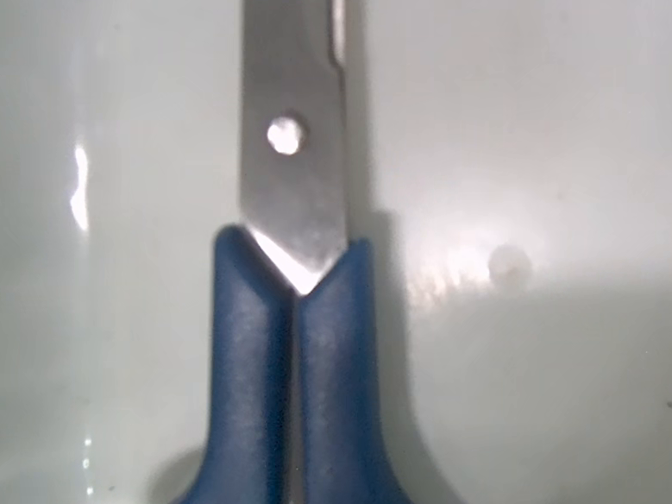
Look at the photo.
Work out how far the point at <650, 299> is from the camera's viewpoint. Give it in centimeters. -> About 7.6 cm.
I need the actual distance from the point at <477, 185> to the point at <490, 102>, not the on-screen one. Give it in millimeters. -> About 11 mm.
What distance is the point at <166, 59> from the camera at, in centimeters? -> About 9.3 cm.
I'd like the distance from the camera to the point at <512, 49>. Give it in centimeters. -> About 7.8 cm.
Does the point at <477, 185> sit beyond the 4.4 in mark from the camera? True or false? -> False.
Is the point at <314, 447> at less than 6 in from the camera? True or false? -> True.
